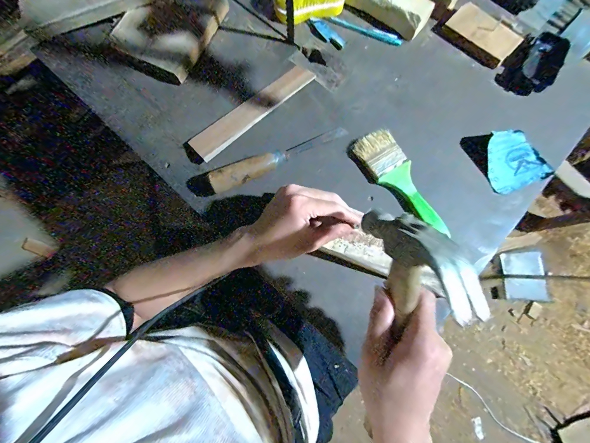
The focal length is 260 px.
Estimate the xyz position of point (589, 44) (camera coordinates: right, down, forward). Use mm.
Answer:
(797, -478, 696)

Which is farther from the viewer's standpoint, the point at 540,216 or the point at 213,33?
the point at 540,216

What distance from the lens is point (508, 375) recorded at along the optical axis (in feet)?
3.399

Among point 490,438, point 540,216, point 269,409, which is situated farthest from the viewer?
point 540,216

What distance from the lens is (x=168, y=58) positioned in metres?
0.422

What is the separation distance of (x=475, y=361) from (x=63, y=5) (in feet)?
5.246

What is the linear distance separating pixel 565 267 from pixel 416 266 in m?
1.487

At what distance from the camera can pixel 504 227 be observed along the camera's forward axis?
0.376m

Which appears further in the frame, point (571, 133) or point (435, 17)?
point (435, 17)

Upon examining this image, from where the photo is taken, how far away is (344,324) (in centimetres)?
37.1

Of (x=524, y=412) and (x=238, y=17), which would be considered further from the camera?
(x=524, y=412)

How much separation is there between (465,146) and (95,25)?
0.656m

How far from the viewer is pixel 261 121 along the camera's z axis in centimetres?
40.0

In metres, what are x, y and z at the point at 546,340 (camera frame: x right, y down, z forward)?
(1.043, 0.493, 1.065)

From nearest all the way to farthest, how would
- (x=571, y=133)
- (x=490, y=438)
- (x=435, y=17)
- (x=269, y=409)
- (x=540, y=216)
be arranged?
1. (x=269, y=409)
2. (x=571, y=133)
3. (x=435, y=17)
4. (x=490, y=438)
5. (x=540, y=216)

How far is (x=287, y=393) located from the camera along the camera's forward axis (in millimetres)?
412

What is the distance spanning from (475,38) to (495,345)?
3.806ft

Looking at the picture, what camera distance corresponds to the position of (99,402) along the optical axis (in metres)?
0.217

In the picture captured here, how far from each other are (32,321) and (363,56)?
22.40 inches

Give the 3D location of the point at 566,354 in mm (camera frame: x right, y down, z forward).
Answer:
(1107, 543, 1049)

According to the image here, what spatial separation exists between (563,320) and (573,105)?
1.100 metres

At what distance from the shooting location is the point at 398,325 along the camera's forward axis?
231 millimetres

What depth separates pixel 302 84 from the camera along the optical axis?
42.0 centimetres
